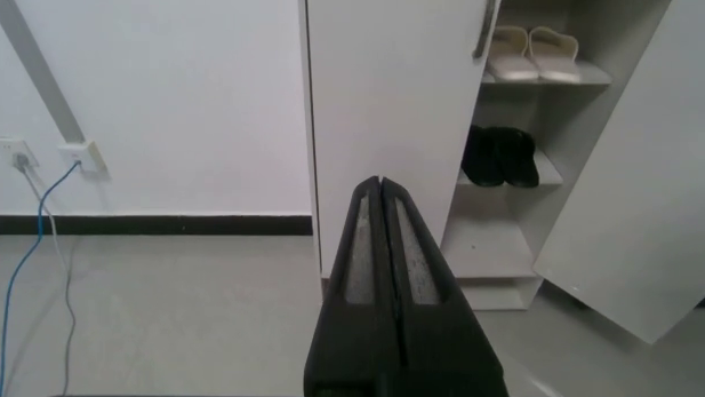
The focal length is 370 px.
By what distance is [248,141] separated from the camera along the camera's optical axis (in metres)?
0.97

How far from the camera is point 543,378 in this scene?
2.872ft

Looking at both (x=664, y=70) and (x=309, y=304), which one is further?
(x=309, y=304)

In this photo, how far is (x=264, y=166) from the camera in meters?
1.02

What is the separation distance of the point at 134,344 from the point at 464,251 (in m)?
0.85

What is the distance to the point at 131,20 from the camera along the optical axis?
2.561 ft

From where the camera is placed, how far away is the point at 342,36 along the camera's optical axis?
519 millimetres

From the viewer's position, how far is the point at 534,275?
899 mm

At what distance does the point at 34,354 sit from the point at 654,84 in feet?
4.54

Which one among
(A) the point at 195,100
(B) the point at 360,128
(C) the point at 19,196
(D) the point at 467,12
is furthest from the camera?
(C) the point at 19,196

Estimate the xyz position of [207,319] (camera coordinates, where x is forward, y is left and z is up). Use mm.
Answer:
(958, 374, -312)

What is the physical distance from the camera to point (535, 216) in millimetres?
921

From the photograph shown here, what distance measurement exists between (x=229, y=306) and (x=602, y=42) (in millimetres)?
1010

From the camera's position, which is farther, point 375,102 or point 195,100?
point 195,100

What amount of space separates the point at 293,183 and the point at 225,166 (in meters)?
0.19

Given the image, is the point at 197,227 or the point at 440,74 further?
the point at 197,227

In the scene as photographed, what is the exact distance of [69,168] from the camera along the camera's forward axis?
996mm

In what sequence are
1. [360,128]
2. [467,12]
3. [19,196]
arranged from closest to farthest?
[467,12] < [360,128] < [19,196]

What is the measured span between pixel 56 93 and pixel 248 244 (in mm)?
600

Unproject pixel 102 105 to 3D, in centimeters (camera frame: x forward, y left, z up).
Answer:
(89.6, 60.1, 22.2)

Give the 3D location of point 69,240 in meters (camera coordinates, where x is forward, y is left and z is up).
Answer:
(1.142, 0.875, -0.131)

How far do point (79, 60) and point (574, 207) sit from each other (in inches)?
43.32

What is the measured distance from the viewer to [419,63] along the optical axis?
0.55 metres
